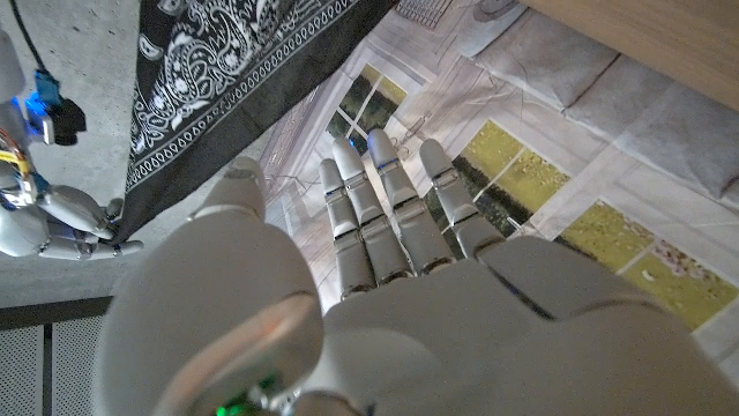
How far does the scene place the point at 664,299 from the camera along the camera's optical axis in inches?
11.66

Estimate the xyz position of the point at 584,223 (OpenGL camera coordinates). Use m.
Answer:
(0.308, -0.012, -0.357)

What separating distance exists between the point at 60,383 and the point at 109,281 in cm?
32.7

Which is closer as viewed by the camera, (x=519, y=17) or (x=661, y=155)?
(x=661, y=155)

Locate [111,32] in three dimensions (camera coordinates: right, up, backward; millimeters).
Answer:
(-580, 383, -591)

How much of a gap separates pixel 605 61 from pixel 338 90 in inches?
21.21

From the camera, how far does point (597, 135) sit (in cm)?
36.4

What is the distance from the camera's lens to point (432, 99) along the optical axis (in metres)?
0.534

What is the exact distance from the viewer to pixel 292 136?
788 millimetres

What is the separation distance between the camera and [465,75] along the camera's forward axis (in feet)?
1.634

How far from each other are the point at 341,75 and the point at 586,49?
51.7 centimetres

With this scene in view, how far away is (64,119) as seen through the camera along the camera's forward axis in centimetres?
24.5

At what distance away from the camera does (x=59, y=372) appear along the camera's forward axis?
2.858 feet

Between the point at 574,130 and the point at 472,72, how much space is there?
20.3 cm

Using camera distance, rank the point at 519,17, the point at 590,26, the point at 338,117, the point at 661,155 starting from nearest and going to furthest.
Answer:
the point at 661,155 < the point at 590,26 < the point at 519,17 < the point at 338,117

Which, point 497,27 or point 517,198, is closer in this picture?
point 517,198

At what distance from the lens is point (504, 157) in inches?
16.88

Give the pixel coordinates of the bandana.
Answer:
(231, 69)
